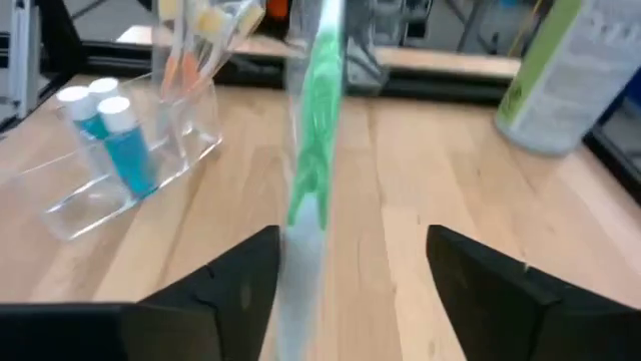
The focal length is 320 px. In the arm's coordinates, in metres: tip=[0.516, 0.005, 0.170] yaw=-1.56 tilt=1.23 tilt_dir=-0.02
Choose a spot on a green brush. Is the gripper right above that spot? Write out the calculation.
Green brush: pixel (315, 130)
Going straight down, the gripper lands: below the image
Gap right in the image ~ -0.015 m
Gap up in the image ~ 0.010 m
Image right, in the arm's axes = (cos(yaw), sin(yaw)) = (cos(-1.56), sin(-1.56)) = (0.011, -1.000)
Image up, in the arm's axes = (-sin(yaw), cos(yaw)) = (1.000, 0.011)
Move = gap right * image right + gap up * image up = -0.015 * (0.011, -1.000) + 0.010 * (1.000, 0.011) = (0.010, 0.015) m
New position = tip + move = (0.516, 0.005) + (0.010, 0.015) = (0.526, 0.020) m
Distance to move = sqrt(0.010**2 + 0.015**2) = 0.018 m
Lined up (within 0.02 m)? 0.018 < 0.02, so yes
